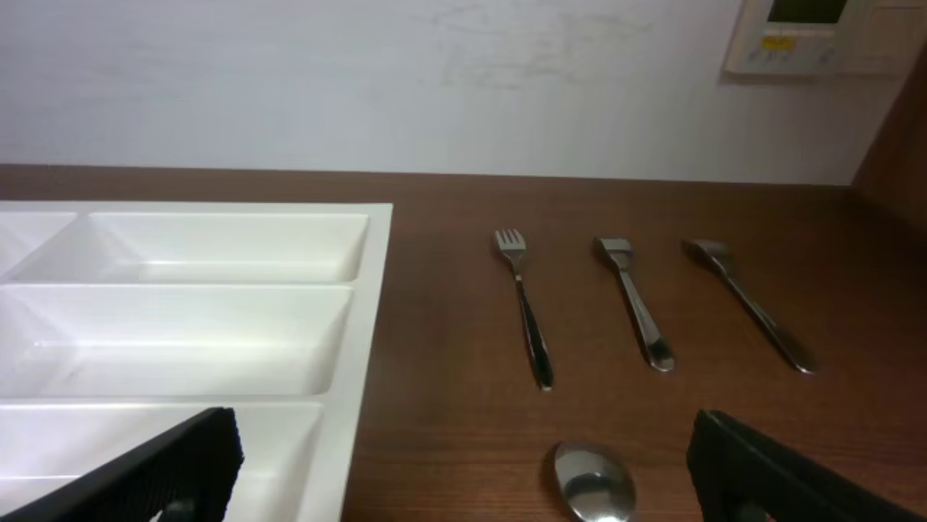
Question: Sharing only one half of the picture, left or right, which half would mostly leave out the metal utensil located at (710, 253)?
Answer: Left

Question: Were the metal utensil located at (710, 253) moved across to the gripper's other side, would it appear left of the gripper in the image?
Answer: Yes

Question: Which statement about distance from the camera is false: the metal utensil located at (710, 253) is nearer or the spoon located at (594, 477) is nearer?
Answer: The metal utensil is nearer

